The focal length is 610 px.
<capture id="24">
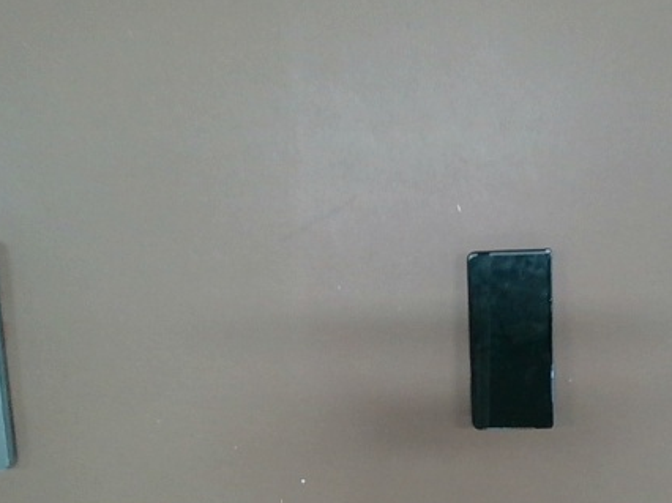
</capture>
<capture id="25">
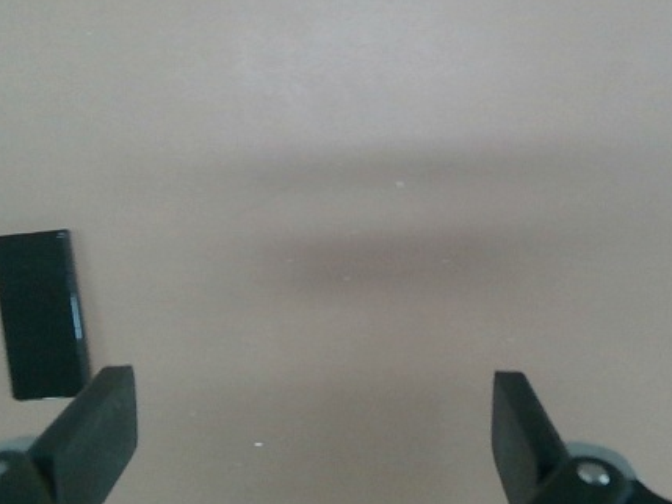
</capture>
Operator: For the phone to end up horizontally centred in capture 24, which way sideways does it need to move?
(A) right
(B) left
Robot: B
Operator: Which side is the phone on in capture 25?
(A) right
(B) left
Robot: B
